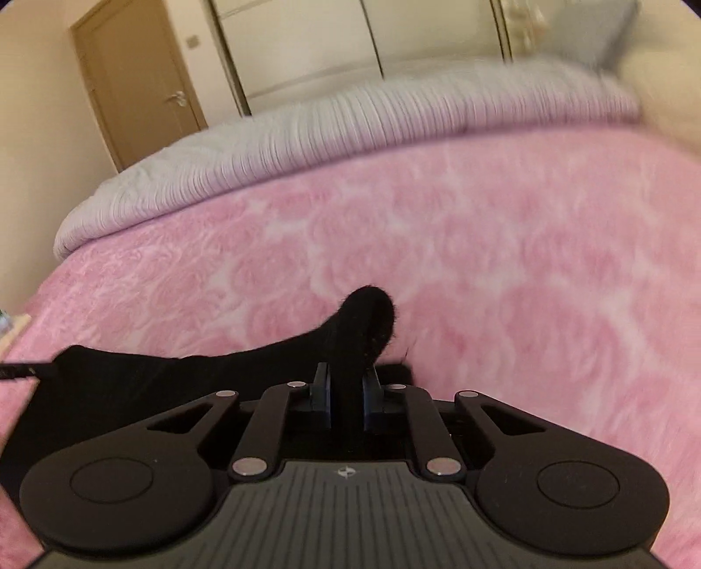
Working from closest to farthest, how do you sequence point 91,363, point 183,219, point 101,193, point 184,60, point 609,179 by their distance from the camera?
point 91,363 → point 609,179 → point 183,219 → point 101,193 → point 184,60

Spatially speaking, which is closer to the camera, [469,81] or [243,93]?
[469,81]

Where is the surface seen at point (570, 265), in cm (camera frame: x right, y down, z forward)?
(21.5, -2.9, 26.5)

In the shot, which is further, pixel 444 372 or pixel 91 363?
pixel 91 363

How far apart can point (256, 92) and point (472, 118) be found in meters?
1.678

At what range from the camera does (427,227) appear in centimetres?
38.6

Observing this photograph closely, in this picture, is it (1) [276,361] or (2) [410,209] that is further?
(2) [410,209]

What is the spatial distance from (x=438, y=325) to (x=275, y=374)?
133mm

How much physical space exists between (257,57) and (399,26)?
894 millimetres

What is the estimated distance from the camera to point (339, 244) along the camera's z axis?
1.334ft

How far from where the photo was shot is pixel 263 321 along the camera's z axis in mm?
323

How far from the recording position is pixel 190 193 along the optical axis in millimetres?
758

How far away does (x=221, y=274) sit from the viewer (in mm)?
429

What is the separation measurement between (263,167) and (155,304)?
0.444 m

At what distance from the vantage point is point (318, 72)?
1.653 m

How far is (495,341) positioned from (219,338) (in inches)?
10.38

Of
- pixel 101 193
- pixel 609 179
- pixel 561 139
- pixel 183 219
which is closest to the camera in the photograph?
pixel 609 179

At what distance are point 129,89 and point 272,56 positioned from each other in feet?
3.736

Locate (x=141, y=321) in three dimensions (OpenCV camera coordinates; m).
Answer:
(-0.295, 0.037, 0.391)

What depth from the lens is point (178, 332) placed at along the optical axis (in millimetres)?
349

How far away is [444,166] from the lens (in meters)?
0.526

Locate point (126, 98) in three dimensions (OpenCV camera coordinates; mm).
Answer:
(-1662, -1466, 1645)

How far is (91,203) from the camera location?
85.1 centimetres
